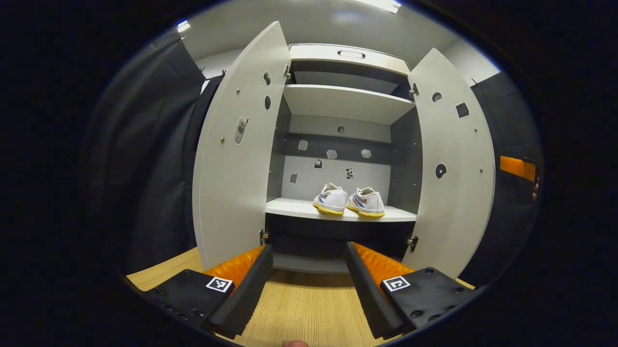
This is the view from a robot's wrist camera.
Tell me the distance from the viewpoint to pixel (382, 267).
3.5 inches
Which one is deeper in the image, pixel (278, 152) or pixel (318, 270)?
pixel (278, 152)
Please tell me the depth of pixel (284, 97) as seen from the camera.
19.5 inches
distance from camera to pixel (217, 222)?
7.7 inches
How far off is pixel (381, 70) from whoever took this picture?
15.9 inches
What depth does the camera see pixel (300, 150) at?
27.0 inches
